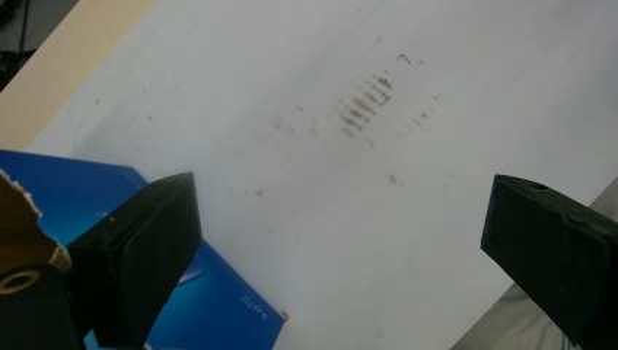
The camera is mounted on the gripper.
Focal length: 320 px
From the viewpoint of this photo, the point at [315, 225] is 33.9cm away.
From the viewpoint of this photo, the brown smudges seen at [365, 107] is 33.9cm away.
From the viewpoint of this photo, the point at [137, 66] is 36.4cm away.
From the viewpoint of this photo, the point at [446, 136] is 33.1cm away.
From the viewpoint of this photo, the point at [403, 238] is 33.1cm away.
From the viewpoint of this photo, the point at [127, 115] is 36.3cm away.
